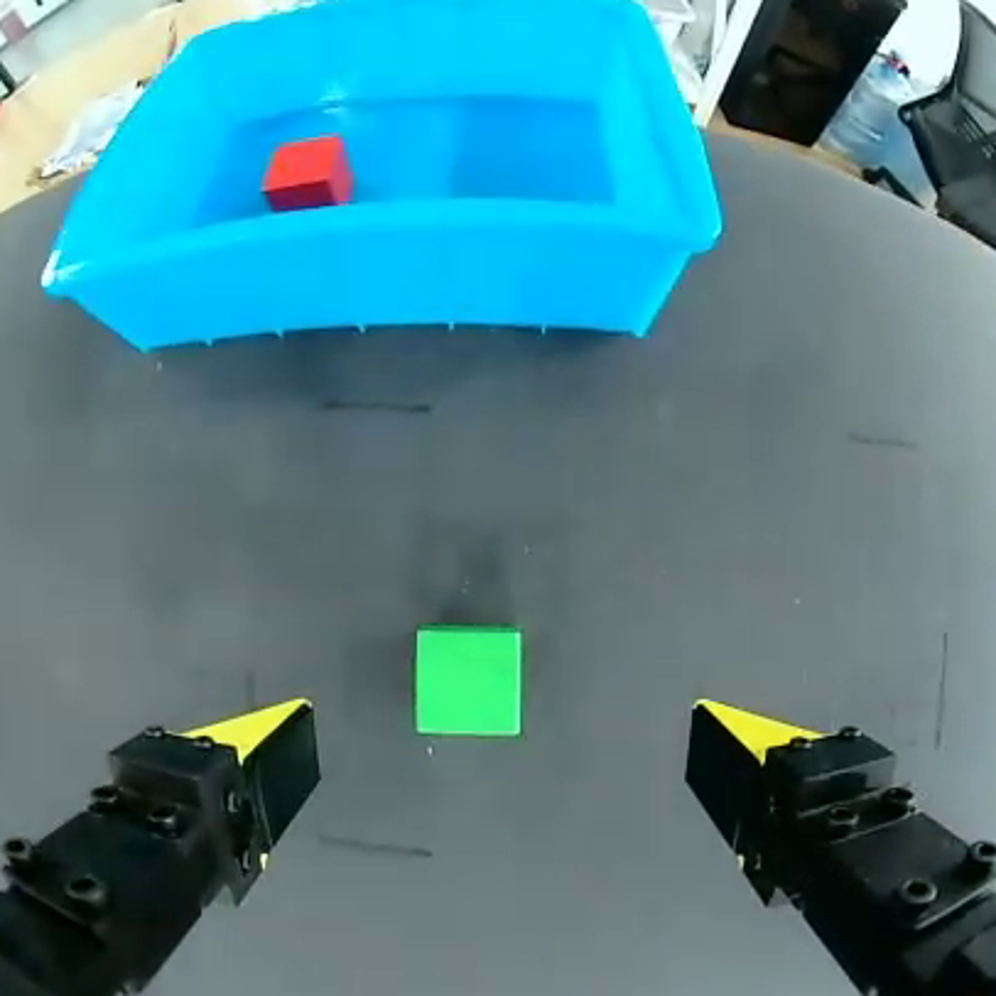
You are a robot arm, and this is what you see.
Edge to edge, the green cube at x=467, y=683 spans 0.029 m.
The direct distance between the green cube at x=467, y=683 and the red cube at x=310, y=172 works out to 0.192 m.
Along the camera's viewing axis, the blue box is 0.138 m out.
